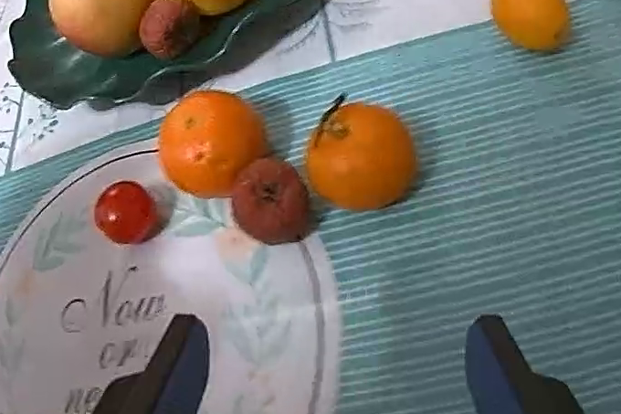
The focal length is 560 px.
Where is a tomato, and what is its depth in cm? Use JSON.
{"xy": [127, 212], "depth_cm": 22.4}
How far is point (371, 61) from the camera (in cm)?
24.7
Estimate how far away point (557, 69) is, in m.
0.216
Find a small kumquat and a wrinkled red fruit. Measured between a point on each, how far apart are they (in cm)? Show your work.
Small kumquat: at (531, 11), depth ~ 20.4 cm
Wrinkled red fruit: at (271, 198), depth ~ 19.9 cm
Offset across the image ~ 12.4 cm
Depth offset = 20.4 - 19.9 = 0.5 cm
Total distance = sqrt(offset across the image**2 + depth offset**2) = sqrt(12.4**2 + 0.5**2) = 12.4 cm
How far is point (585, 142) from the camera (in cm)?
19.7
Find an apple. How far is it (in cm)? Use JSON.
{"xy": [102, 0], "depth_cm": 25.5}
